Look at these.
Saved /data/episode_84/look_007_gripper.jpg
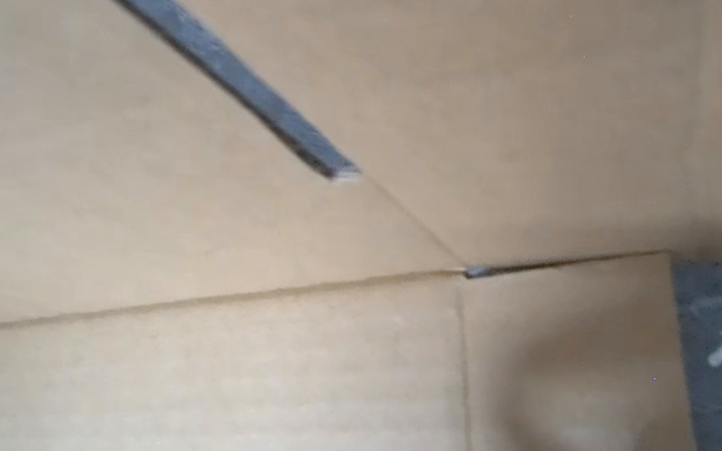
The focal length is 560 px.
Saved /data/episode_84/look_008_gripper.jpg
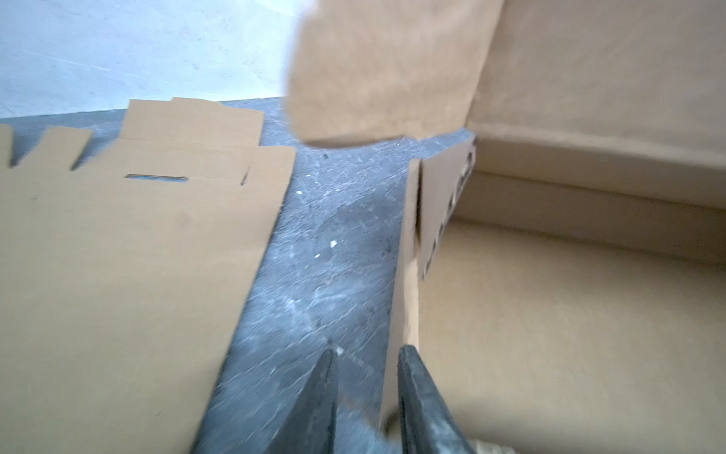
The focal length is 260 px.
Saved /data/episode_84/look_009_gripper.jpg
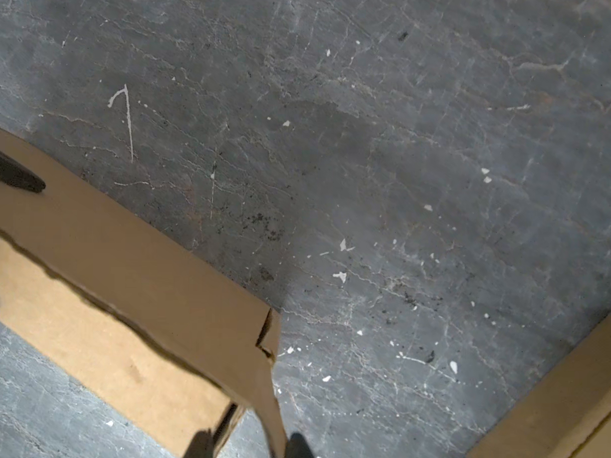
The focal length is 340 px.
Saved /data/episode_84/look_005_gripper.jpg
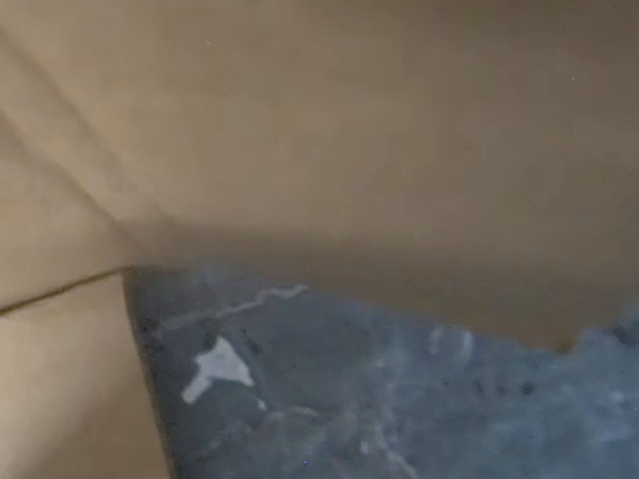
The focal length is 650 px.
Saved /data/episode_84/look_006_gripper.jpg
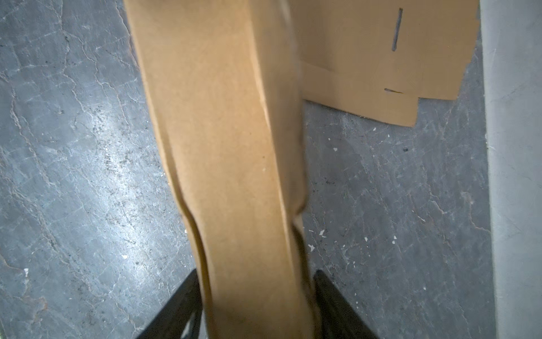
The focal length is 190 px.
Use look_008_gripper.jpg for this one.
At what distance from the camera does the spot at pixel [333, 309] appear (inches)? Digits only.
6.9
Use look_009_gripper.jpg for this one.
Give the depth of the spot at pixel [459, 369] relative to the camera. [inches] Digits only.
11.4
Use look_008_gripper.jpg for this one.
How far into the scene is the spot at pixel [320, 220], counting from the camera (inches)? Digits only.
9.0
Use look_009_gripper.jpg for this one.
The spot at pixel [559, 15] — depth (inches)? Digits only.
13.3
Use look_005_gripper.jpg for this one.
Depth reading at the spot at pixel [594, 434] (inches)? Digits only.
3.9
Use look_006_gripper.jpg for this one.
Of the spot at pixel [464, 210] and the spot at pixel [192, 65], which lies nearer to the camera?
spot at pixel [192, 65]
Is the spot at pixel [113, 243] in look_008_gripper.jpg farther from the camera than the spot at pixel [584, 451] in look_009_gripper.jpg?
no
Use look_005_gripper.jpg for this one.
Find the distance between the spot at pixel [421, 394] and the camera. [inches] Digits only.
3.9
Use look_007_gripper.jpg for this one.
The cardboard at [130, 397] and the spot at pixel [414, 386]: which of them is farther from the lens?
cardboard at [130, 397]
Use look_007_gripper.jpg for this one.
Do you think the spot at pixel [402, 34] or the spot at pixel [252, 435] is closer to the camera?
spot at pixel [402, 34]
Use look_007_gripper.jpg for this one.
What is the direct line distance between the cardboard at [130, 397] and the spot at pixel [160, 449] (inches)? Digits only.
0.6
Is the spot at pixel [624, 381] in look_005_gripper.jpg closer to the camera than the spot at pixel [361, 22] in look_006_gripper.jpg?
yes
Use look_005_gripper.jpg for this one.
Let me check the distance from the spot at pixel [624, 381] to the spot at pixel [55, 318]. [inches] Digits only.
3.1
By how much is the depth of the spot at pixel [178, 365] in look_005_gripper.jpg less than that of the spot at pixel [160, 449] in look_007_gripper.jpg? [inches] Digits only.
2.2
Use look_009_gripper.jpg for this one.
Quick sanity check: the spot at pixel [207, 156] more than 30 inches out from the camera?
no
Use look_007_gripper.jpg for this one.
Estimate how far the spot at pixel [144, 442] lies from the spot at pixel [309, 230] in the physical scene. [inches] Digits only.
3.4
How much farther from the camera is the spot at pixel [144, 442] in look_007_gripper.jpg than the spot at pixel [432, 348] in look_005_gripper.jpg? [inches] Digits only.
2.3
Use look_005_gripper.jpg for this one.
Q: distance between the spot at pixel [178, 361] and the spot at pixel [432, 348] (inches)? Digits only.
1.4
